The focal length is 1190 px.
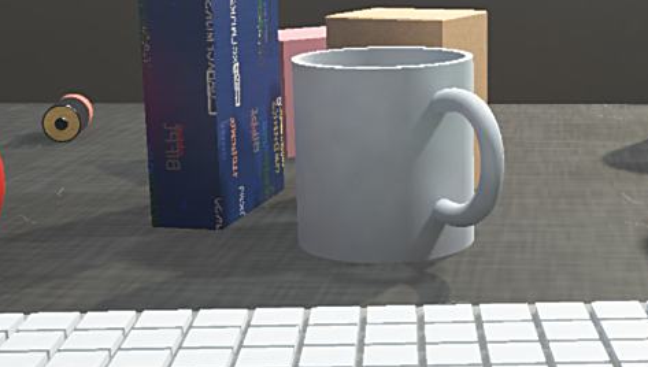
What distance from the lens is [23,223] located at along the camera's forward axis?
60.8cm

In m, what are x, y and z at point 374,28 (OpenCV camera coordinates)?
(0.026, -0.080, 0.616)

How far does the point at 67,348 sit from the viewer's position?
0.38 meters

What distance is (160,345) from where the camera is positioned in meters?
0.38

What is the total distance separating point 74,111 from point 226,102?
0.27 m

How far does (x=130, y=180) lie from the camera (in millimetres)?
701

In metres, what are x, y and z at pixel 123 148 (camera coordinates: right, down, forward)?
(-0.131, -0.023, 0.799)

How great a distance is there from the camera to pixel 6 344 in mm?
386

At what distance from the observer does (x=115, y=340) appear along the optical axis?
385 mm

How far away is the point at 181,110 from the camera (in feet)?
1.88

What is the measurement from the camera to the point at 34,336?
0.39 metres

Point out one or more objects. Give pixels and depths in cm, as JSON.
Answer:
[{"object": "mug", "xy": [391, 154], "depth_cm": 50.6}, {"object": "battery", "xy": [67, 118], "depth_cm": 82.3}]
